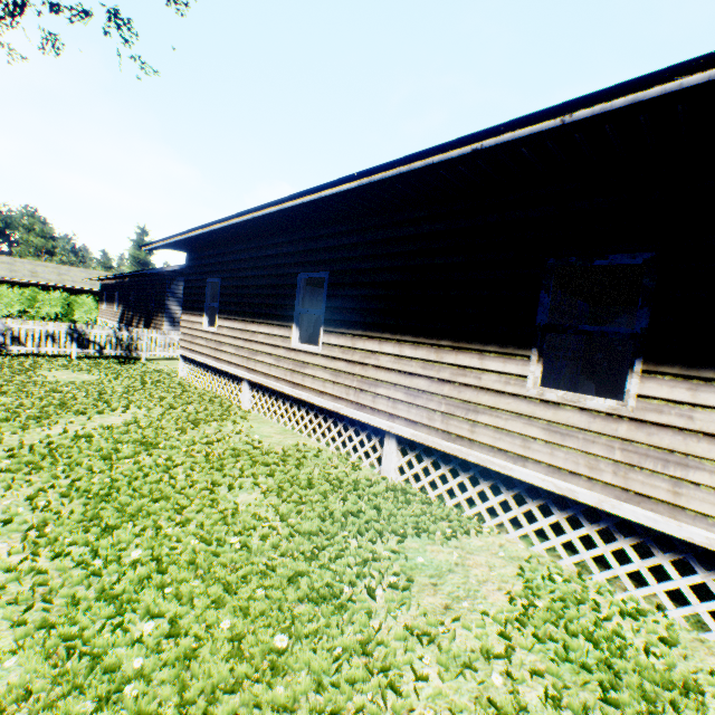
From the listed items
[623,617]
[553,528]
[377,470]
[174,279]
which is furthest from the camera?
[174,279]

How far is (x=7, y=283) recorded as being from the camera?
33156 mm

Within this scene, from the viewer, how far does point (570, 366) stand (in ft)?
38.5

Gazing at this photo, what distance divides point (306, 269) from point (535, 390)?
16.7 ft

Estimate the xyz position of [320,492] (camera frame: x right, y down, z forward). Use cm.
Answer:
(-54, 193, 512)

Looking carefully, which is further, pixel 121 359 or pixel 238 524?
pixel 121 359

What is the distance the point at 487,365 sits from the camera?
182 inches

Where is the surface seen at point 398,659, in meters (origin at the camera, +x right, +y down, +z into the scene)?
(0.30, 2.26, 2.67)

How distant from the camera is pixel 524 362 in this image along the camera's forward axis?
14.1 ft

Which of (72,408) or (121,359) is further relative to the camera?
(121,359)

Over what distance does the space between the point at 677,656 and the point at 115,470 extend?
6514 mm

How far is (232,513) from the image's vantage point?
4.31 metres

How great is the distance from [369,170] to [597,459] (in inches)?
165

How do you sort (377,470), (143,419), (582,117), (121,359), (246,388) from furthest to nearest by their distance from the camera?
(121,359) → (246,388) → (143,419) → (377,470) → (582,117)

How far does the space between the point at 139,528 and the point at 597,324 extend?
1386 centimetres

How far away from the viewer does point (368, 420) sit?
5.98m

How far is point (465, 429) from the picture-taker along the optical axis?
4.84 meters

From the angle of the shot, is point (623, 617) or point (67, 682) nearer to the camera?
point (67, 682)

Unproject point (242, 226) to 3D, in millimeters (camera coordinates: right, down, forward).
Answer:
(-2537, -2909, 7922)

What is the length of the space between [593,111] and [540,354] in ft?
7.83

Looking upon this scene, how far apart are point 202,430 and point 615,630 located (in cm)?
692

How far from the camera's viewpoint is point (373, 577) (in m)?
3.50

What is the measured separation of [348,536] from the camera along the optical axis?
13.4ft
